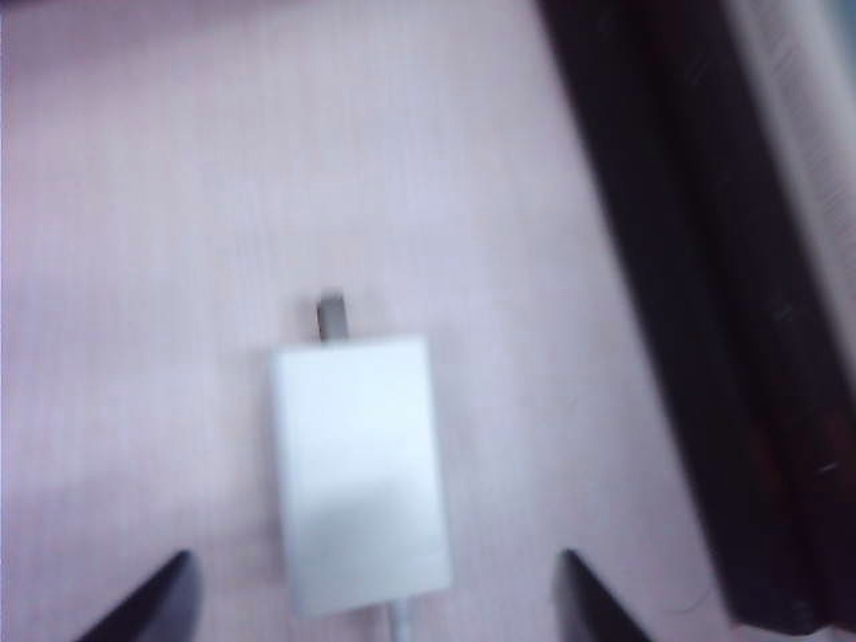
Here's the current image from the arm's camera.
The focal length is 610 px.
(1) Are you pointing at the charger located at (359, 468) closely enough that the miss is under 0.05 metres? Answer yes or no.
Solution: Yes
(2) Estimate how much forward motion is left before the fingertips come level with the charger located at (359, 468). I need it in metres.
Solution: 0.051 metres more.
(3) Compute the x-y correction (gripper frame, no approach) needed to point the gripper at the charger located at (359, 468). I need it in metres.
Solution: Move the gripper 0.012 metres to the left and 0.033 metres down.
